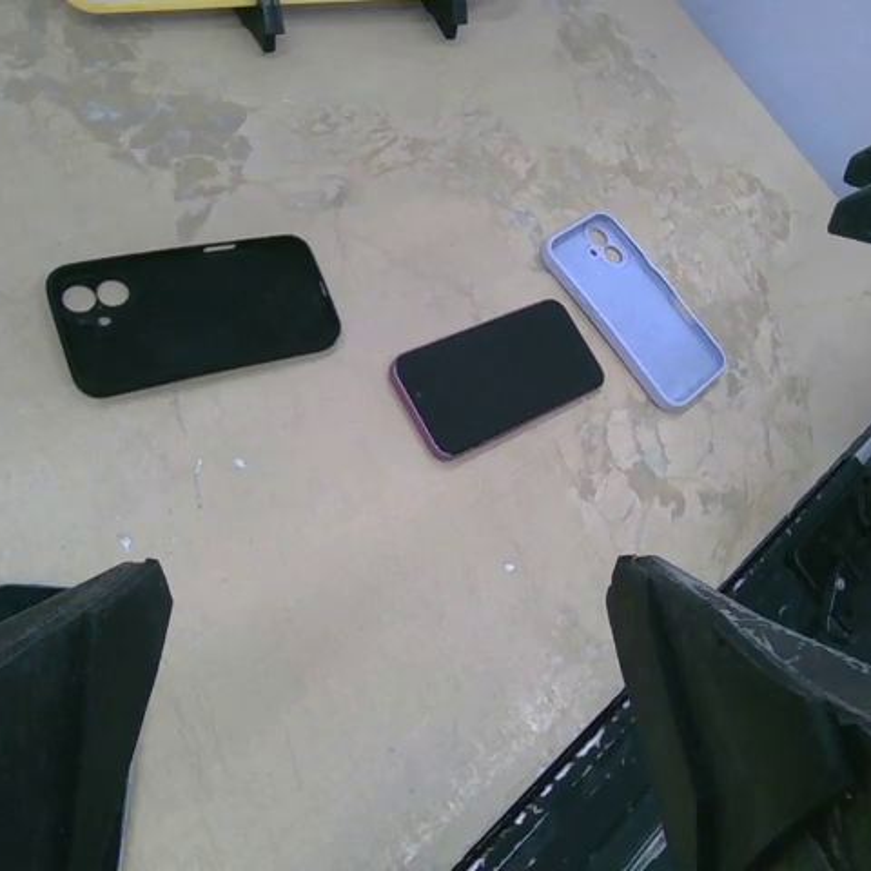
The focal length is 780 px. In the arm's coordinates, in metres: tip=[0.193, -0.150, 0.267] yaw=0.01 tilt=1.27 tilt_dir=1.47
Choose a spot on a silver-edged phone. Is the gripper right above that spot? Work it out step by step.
Silver-edged phone: pixel (499, 380)
Spot straight below the gripper: (215, 702)
Offset right in the image ≈ 0.151 m
Offset up in the image ≈ 0.199 m
Image right, in the arm's axes = (cos(yaw), sin(yaw)) = (cos(0.01), sin(0.01)) = (1.000, 0.010)
Image up, in the arm's axes = (-sin(yaw), cos(yaw)) = (-0.010, 1.000)
Move = offset right × image right + offset up × image up = 0.151 × (1.000, 0.010) + 0.199 × (-0.010, 1.000) = (0.149, 0.201) m
Goal = tip + move = (0.193, -0.150) + (0.149, 0.201) = (0.342, 0.051) m
Length of the move = √(0.149² + 0.201²) = 0.250 m
Lined up (within 0.02 m)? 0.250 ≥ 0.02, so no
